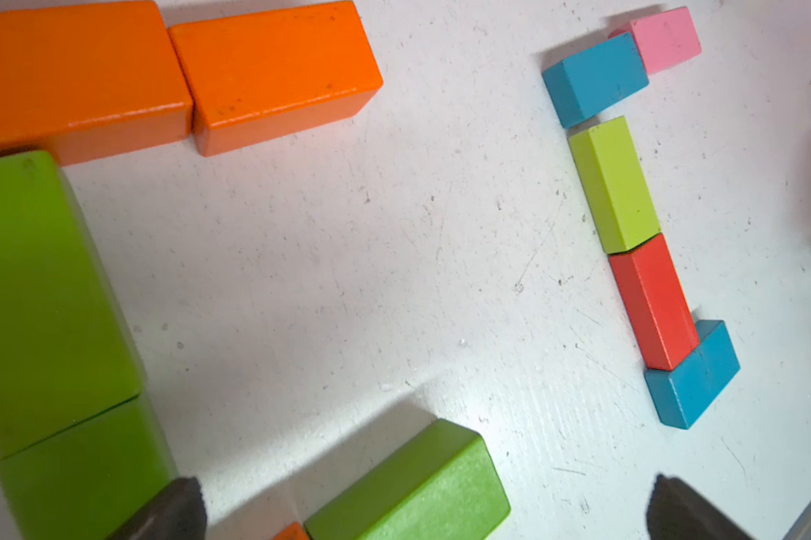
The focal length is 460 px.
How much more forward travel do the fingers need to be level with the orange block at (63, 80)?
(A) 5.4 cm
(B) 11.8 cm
(A) 5.4 cm
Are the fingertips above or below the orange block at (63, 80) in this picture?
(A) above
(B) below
(B) below
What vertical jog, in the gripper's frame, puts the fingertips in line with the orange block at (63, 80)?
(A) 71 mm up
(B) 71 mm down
(A) 71 mm up
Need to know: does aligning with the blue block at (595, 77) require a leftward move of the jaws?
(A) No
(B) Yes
(A) No
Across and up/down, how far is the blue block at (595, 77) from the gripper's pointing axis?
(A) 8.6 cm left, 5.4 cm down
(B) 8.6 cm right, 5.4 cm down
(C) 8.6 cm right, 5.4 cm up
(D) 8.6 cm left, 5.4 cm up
(C) 8.6 cm right, 5.4 cm up
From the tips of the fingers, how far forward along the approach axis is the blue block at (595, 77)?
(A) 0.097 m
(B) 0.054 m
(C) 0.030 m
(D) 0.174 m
(D) 0.174 m
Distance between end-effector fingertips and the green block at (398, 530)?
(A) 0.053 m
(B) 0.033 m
(A) 0.053 m
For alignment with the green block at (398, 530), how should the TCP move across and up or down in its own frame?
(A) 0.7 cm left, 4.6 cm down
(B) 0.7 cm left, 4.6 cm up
(A) 0.7 cm left, 4.6 cm down
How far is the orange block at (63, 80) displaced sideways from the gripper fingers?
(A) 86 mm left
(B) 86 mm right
(A) 86 mm left
